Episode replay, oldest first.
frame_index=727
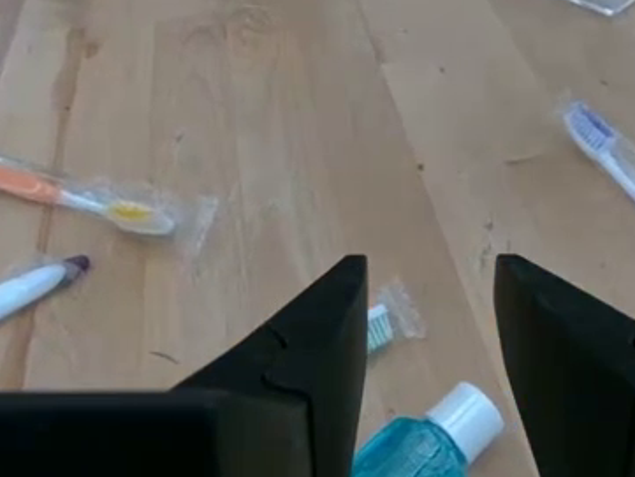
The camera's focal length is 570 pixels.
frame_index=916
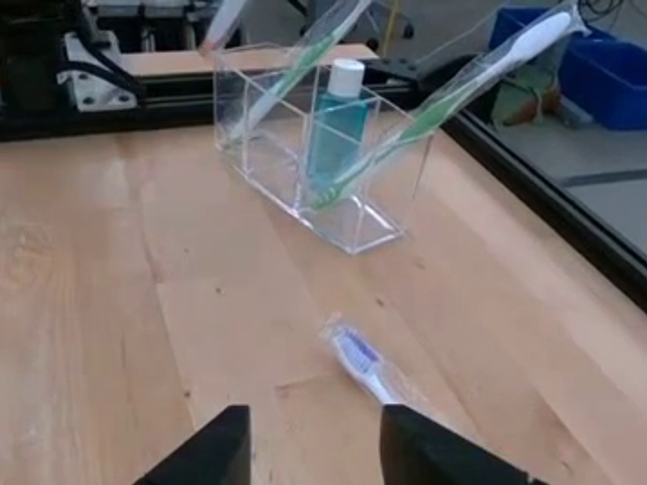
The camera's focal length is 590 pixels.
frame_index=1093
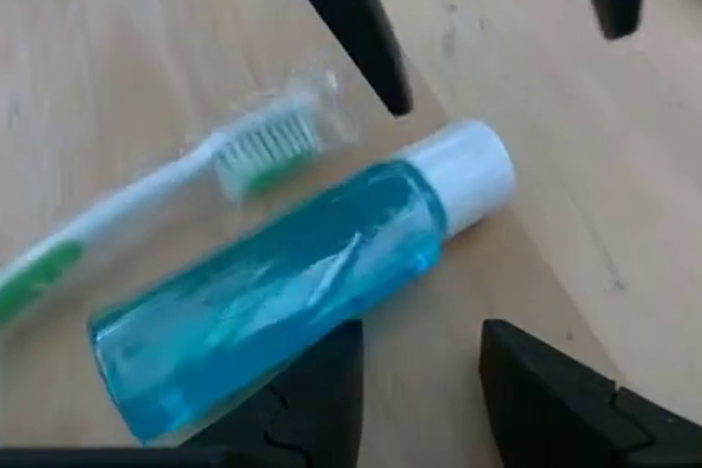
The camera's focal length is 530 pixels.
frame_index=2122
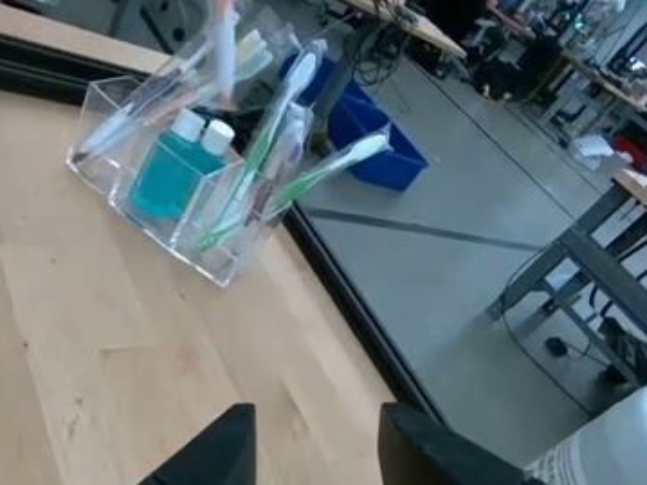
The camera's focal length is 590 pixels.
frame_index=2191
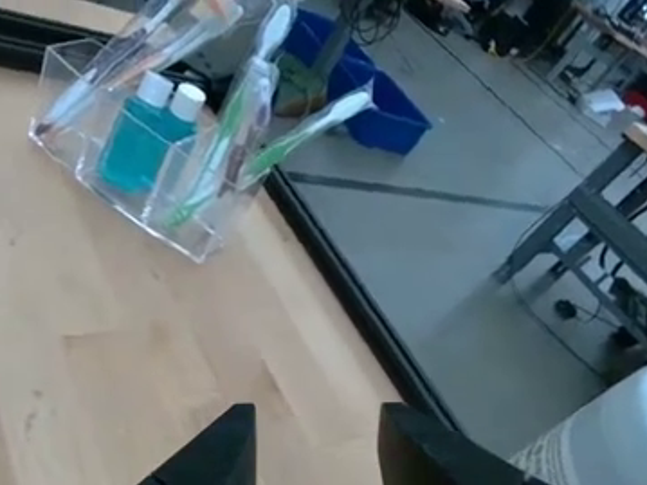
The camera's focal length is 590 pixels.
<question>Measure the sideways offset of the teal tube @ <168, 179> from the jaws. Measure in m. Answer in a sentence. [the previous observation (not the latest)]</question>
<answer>My estimate is 0.09 meters left.</answer>
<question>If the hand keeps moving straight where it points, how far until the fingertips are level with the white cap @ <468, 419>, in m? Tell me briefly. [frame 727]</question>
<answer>Around 0.06 meters to go.</answer>
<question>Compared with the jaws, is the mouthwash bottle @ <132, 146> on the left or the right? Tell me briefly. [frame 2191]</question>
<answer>Going by the photo, left.</answer>
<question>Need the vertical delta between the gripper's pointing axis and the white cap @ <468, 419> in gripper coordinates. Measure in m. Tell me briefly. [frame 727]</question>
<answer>Roughly 0.09 meters down.</answer>
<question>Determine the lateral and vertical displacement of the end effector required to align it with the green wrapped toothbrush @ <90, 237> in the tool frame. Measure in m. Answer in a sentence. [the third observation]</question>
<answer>Slide 0.08 meters left and 0.01 meters up.</answer>
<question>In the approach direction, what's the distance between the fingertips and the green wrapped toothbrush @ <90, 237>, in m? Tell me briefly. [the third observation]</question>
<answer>About 0.02 meters, forward only.</answer>
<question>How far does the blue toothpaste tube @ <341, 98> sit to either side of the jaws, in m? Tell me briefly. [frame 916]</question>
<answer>Best guess: 0.05 meters right.</answer>
